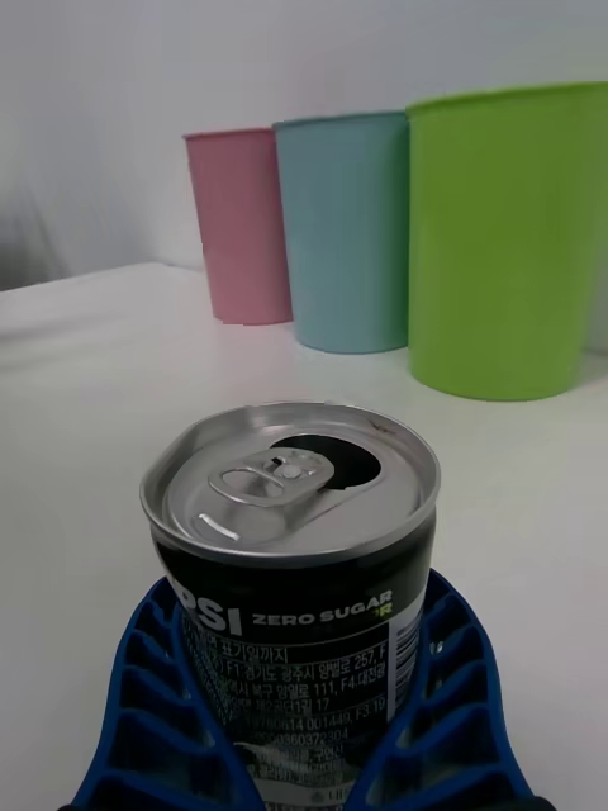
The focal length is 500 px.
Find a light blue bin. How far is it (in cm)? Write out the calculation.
Pixel: (345, 198)
Endpoints: (340, 117), (362, 353)
Apparent size = √((362 - 340)² + (353 - 117)²) = 237 px
True size ≈ 22.0 cm
Distance = focal length · true size / apparent size = 500 · 22.0 / 237 = 46.4 cm
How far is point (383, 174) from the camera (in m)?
0.446
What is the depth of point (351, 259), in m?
0.484
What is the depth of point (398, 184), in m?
0.453
